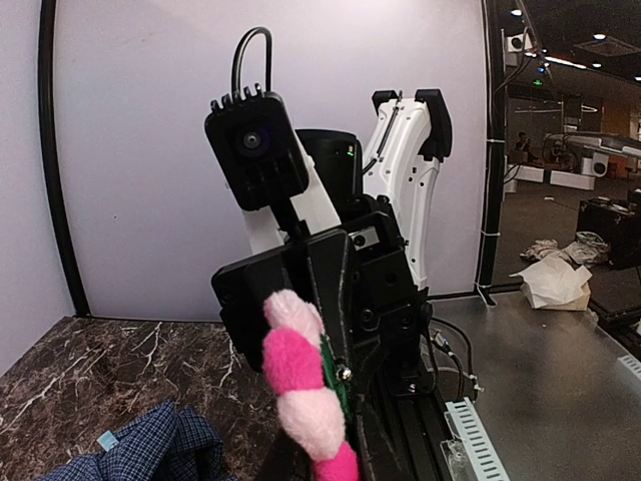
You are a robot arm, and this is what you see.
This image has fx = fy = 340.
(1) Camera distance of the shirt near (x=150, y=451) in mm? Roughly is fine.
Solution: 267
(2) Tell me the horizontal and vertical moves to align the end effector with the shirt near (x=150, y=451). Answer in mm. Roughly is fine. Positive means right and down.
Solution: -166, +213
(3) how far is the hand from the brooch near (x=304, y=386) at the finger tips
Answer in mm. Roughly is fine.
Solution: 35
